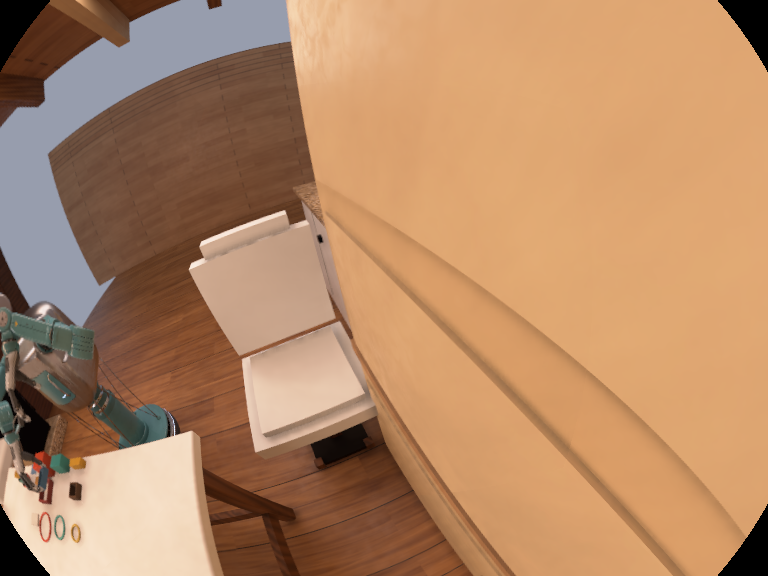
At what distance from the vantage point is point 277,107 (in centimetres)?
377.0

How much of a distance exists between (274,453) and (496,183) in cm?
92.6

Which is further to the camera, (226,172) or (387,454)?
(226,172)

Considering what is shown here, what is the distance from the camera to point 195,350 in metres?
1.743

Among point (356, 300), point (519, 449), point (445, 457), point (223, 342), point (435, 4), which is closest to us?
point (435, 4)

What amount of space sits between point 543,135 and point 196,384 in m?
2.098

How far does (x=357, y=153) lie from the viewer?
0.215 meters

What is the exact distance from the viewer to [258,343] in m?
0.923

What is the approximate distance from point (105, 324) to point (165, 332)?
1.723 m

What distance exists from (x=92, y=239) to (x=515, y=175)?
261.15 inches

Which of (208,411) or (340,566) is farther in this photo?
(208,411)

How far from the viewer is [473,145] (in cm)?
9.9

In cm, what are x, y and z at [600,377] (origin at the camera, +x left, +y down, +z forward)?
(-8.4, 3.5, 7.5)

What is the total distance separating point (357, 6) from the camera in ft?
0.363

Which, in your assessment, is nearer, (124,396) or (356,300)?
(356,300)

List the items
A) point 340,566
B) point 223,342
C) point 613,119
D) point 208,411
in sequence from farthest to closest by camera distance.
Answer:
point 223,342 → point 208,411 → point 340,566 → point 613,119

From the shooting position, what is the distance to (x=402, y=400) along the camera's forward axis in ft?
1.317

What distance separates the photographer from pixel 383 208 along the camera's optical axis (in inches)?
8.25

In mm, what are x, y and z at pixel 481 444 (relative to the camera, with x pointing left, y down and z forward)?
(-83, 134, 189)

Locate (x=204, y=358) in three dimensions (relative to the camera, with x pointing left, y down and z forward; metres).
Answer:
(1.379, 0.542, 1.669)

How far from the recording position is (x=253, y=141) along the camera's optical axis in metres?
3.910

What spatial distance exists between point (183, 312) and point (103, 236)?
3834 millimetres

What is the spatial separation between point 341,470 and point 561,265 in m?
1.303
